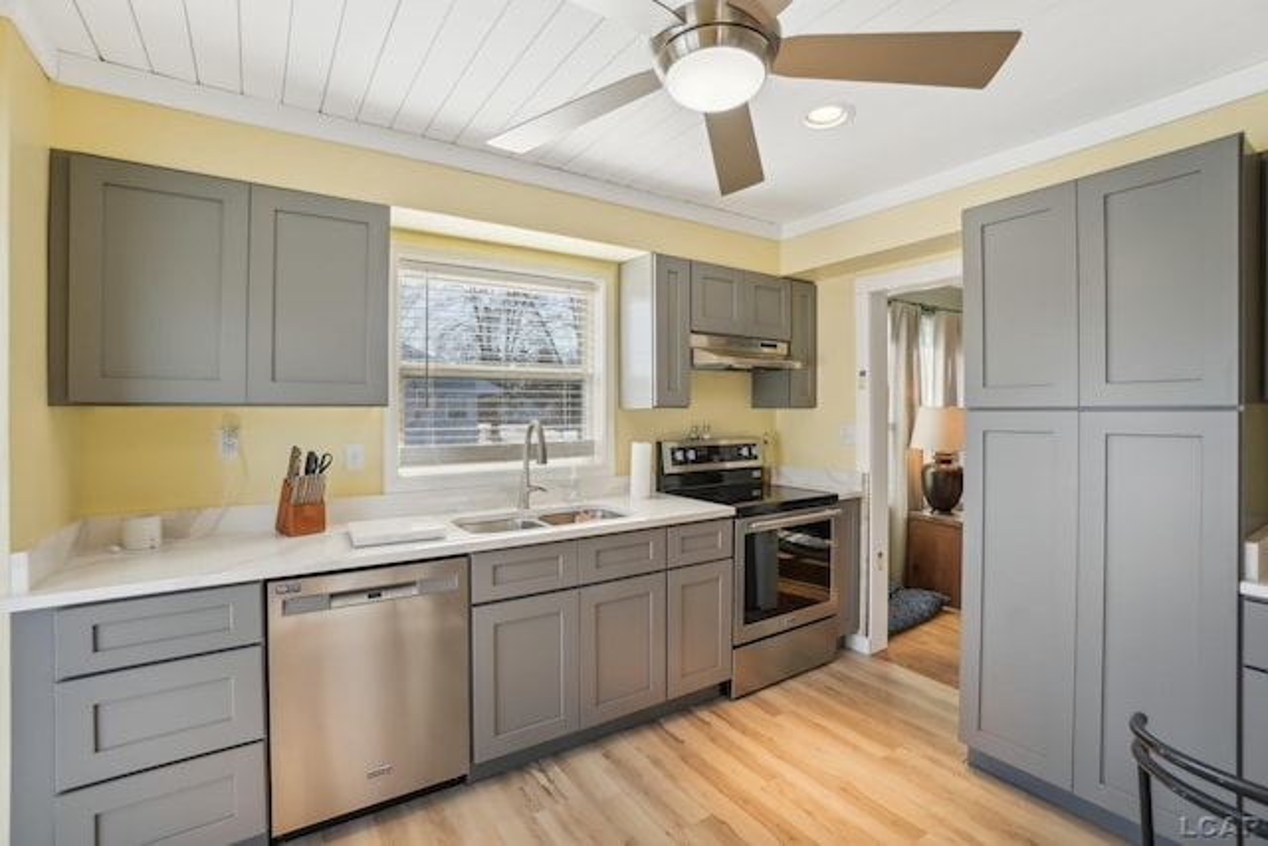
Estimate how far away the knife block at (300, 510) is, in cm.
226.2
